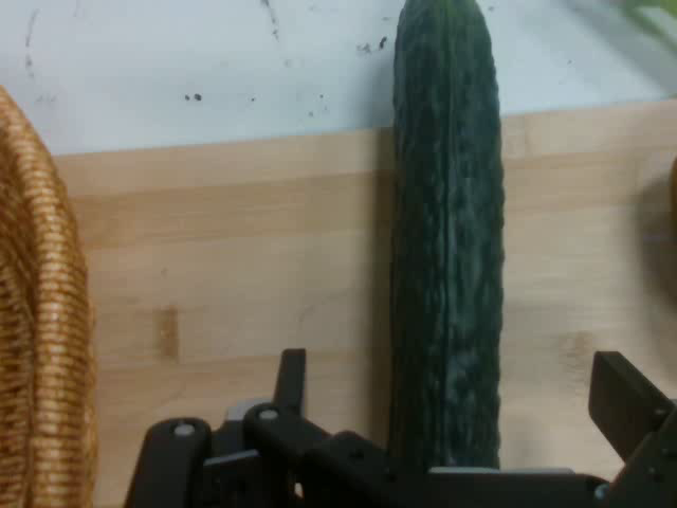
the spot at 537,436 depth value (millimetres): 239
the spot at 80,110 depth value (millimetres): 293
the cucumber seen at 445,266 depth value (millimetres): 200
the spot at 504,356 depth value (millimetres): 247
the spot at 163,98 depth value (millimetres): 293
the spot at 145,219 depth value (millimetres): 274
